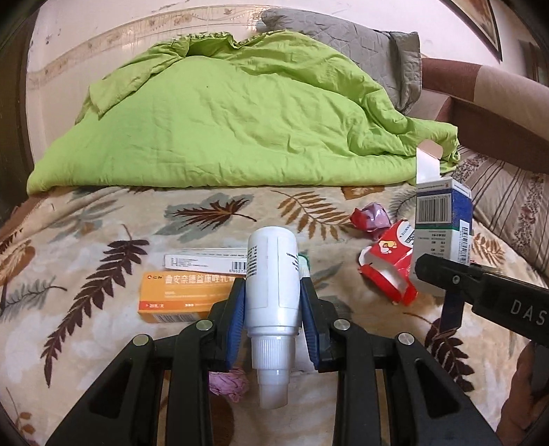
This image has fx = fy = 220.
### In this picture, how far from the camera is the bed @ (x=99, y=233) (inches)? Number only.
9.2

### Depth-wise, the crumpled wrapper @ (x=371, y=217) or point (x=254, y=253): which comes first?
point (x=254, y=253)

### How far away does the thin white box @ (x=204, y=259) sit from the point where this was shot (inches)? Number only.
7.5

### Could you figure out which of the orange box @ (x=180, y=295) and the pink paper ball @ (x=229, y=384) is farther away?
orange box

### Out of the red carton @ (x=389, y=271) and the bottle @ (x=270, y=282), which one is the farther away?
red carton

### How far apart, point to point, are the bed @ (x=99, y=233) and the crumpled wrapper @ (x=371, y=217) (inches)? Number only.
14.9

